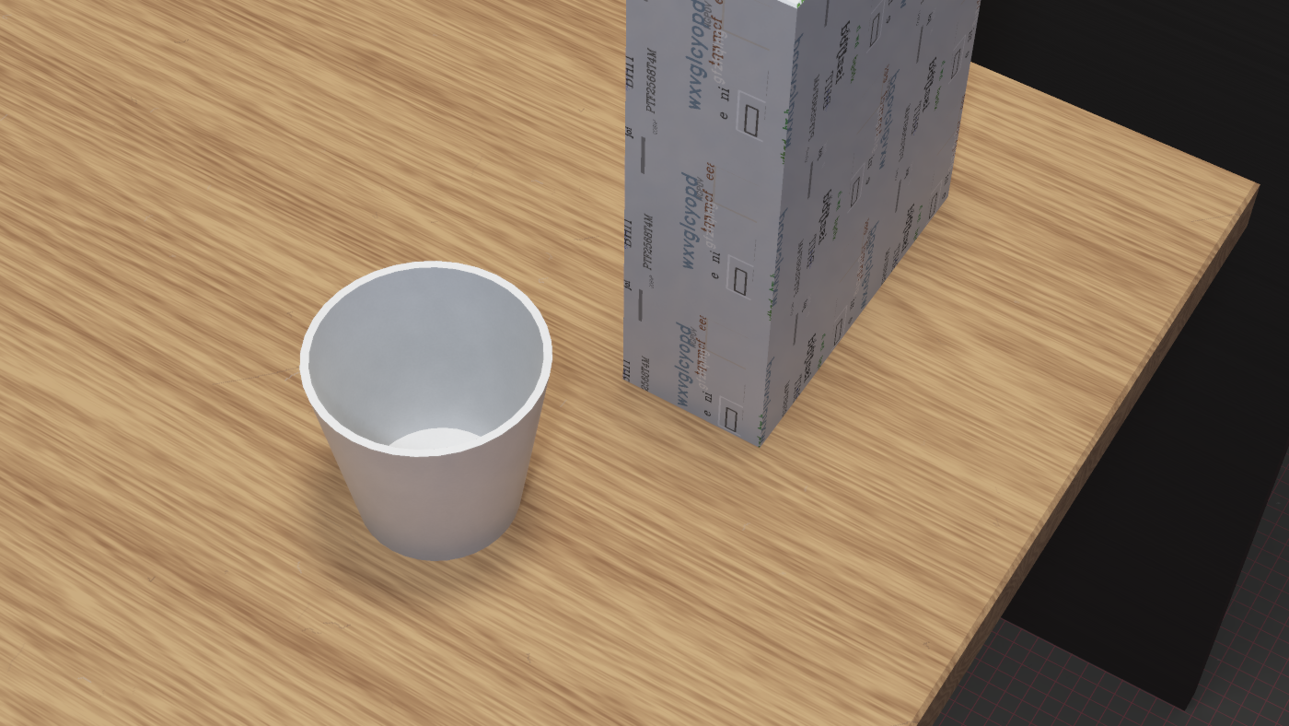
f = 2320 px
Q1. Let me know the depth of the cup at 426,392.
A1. 87.1 cm.

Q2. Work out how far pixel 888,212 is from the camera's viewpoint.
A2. 89.7 cm.

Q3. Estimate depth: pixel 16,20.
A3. 102.8 cm.

